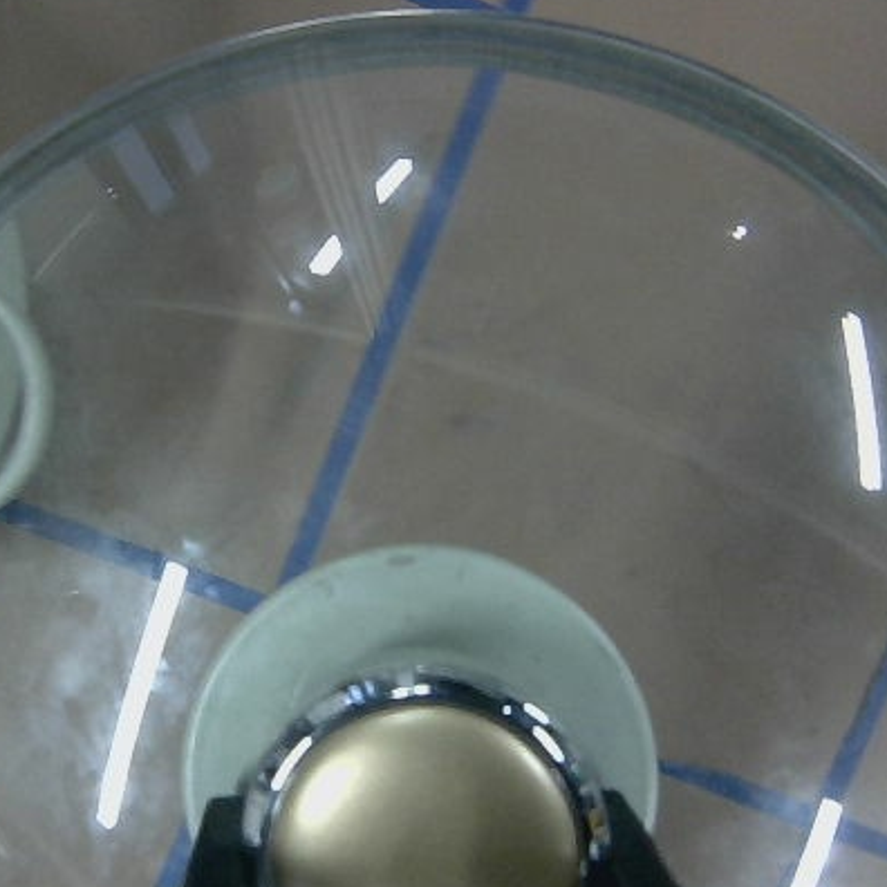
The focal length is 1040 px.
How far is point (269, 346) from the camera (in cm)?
37.3
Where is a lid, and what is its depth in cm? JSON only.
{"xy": [525, 294], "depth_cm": 38.1}
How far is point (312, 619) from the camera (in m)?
0.164
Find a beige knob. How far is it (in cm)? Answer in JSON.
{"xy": [422, 843], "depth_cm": 13.6}
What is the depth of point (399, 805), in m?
0.137
